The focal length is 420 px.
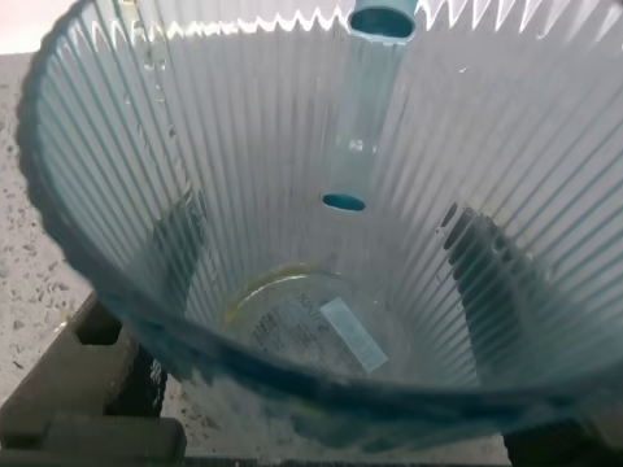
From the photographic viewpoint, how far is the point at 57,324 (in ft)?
0.458

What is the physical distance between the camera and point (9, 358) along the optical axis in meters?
0.132

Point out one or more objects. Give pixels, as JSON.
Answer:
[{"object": "ribbed cup", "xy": [354, 247]}]

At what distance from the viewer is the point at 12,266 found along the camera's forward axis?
0.484ft

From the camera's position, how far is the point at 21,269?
147 millimetres
